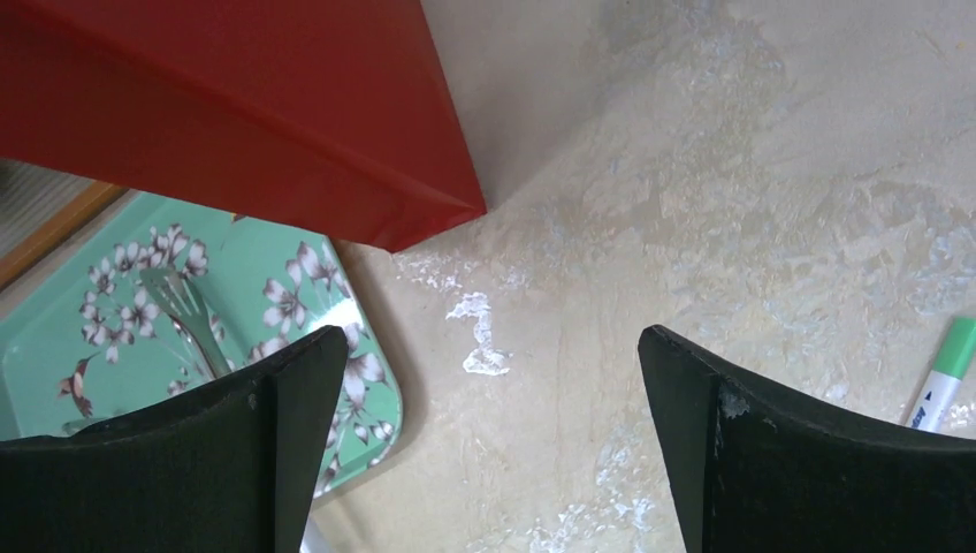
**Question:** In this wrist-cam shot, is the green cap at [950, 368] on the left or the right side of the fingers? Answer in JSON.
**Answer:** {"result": "right"}

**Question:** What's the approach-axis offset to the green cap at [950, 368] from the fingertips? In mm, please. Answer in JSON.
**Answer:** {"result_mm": 40}

